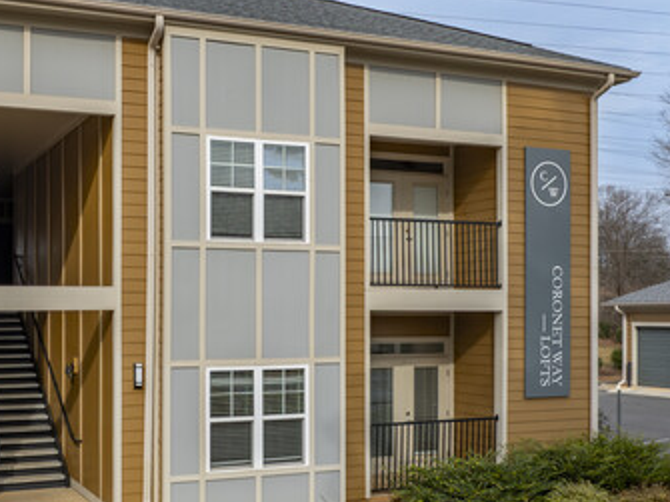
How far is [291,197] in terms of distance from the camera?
12.2 m

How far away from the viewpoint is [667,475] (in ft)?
45.4

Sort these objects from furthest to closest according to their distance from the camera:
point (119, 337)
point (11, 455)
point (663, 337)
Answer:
point (663, 337) > point (11, 455) > point (119, 337)

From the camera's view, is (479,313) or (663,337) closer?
(479,313)

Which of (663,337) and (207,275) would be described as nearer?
(207,275)

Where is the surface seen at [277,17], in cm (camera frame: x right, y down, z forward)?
(-86, -341, 1306)

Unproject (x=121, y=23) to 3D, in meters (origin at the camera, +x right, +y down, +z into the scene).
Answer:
(-2.74, -2.92, 11.26)

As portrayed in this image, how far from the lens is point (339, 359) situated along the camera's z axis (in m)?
12.4

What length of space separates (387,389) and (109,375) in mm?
5039

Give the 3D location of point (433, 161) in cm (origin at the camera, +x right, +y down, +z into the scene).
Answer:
(162, -151, 1528)

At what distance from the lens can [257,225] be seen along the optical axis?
11918mm

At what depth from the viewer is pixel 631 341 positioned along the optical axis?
110 feet

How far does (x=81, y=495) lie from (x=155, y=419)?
2.53m

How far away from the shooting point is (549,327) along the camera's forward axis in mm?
14413

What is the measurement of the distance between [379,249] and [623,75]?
487 centimetres

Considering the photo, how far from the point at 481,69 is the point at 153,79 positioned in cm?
520

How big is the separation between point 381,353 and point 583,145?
15.4ft

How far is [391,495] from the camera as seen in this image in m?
12.9

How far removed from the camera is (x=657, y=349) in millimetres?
32531

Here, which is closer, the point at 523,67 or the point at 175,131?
the point at 175,131

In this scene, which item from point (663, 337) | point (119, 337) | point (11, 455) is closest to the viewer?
point (119, 337)

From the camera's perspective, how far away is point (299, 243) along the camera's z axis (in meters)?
12.2

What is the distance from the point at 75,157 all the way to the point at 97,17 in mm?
2997
